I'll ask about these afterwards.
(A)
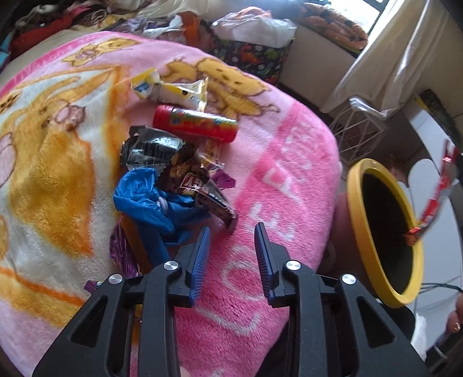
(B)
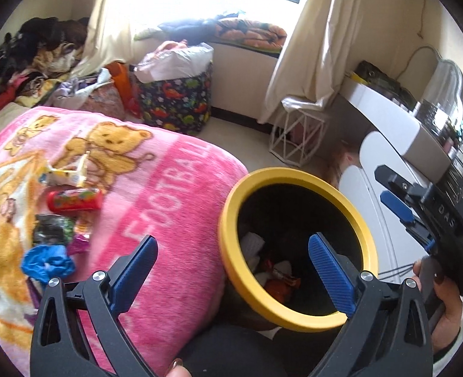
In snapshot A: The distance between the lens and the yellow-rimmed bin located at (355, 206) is twenty centimetres.
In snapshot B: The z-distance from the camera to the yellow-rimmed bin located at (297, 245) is forty centimetres.
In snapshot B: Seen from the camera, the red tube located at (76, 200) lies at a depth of nineteen centimetres.
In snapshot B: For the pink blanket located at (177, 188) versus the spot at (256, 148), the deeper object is the spot at (256, 148).
